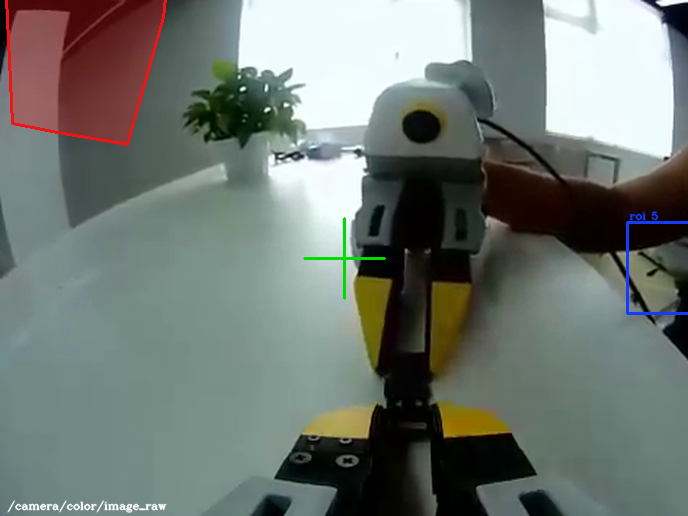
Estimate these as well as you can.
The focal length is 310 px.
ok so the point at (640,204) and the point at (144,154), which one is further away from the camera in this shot The point at (144,154).
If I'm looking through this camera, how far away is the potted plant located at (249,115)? 0.714 m.
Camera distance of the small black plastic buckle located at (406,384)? 0.134 m.
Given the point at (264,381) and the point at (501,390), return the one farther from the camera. The point at (264,381).
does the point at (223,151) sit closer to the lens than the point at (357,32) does Yes.
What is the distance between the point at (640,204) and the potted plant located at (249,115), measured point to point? 0.824 m.
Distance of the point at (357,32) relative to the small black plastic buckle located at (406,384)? 2.433 m.
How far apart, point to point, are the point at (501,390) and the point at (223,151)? 0.865 m.
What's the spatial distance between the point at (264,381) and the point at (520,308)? 0.171 m.
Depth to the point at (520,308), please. 0.185 m.
